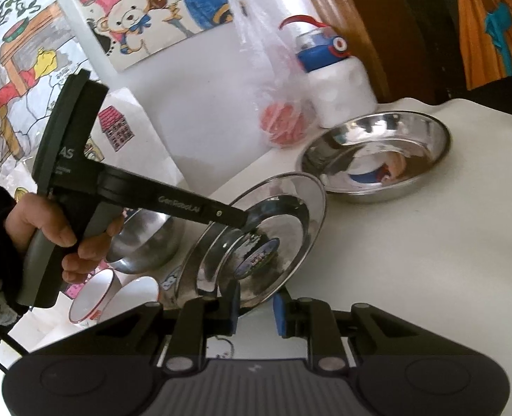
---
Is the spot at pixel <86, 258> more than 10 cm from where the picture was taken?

Yes.

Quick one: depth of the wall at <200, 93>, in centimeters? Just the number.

36.6

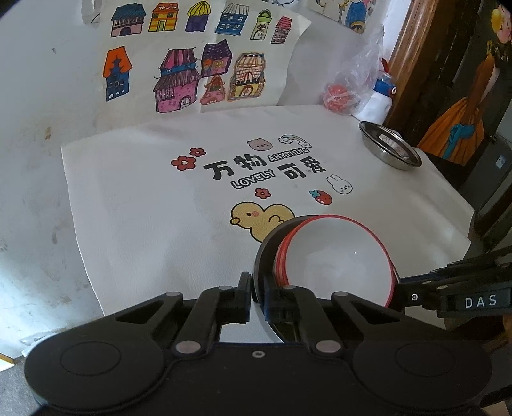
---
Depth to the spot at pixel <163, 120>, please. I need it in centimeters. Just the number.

34.4

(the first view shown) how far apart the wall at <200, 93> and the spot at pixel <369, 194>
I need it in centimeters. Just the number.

29.5

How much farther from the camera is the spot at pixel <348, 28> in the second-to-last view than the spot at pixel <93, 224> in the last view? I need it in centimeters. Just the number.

14.2

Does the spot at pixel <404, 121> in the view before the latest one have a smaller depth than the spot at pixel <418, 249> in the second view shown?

Yes.

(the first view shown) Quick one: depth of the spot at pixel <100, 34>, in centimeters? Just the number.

26.3

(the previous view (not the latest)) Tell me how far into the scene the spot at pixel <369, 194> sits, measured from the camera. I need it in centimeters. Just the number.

19.7

